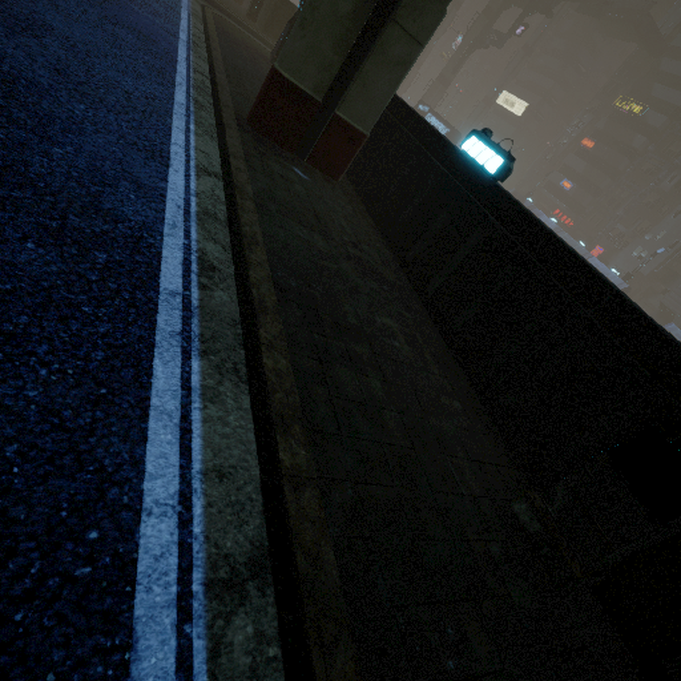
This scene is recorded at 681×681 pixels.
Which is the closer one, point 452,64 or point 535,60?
point 452,64

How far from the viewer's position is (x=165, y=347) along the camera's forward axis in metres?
2.97

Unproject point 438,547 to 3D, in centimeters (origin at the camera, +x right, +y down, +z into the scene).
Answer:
(73, 154, 313)

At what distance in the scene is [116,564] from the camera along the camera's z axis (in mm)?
1879

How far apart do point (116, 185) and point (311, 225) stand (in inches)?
116

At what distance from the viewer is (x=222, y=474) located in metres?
2.52

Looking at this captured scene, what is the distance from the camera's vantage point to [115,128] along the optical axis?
16.1 feet

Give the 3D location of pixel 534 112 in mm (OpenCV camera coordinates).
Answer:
(35483, -41746, 78382)

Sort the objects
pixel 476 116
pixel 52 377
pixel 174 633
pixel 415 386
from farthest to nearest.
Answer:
pixel 476 116 > pixel 415 386 > pixel 52 377 > pixel 174 633

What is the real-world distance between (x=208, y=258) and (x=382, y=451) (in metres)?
2.42

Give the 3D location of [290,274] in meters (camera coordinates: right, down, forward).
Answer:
(-0.57, -0.75, 4.89)

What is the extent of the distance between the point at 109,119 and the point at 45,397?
4.12m

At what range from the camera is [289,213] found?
6258mm

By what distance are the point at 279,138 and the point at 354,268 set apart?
153 inches

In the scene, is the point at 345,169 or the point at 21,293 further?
the point at 345,169

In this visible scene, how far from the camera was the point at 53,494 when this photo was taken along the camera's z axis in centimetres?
194

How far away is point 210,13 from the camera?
16273 mm

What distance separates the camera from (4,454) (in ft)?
6.36

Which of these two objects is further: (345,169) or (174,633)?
(345,169)

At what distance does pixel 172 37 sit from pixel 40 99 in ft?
23.0

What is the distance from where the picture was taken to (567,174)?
65.5 m

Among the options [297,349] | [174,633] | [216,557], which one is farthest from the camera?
[297,349]

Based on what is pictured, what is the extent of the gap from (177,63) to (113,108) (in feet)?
13.8
